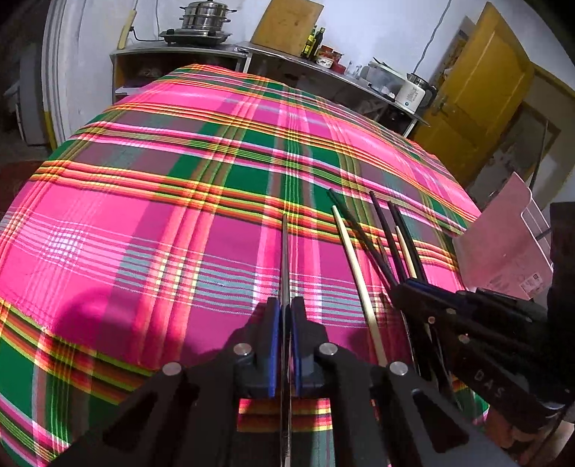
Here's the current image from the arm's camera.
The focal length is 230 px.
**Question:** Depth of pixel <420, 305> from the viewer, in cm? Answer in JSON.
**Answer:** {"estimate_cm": 12.5}

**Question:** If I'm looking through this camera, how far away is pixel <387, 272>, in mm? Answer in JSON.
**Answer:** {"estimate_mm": 167}

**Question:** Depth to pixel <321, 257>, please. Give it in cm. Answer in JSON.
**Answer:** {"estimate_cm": 15.8}

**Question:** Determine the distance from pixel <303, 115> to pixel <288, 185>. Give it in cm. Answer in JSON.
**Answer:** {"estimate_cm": 19.7}

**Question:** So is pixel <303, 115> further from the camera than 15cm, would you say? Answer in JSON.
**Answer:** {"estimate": true}

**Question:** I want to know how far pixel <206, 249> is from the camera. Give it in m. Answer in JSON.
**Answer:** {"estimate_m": 0.132}

